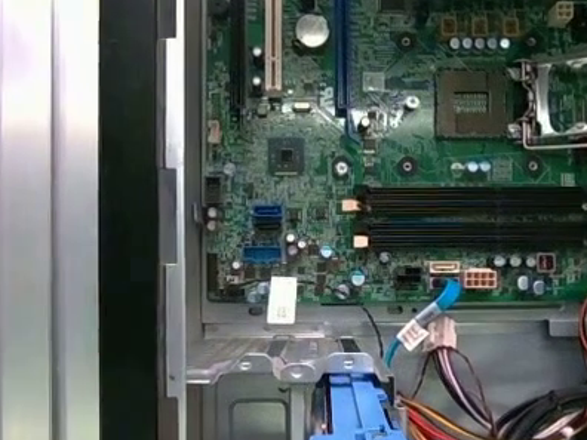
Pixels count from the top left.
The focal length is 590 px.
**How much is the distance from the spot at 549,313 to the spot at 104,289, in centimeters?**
26.9 centimeters

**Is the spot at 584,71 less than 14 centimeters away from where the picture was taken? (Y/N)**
N

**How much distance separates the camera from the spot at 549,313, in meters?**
0.346 meters

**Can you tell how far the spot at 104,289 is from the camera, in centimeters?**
19.1 centimeters

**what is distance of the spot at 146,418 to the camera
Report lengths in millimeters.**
187 millimeters

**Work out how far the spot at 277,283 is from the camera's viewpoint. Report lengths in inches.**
11.4 inches

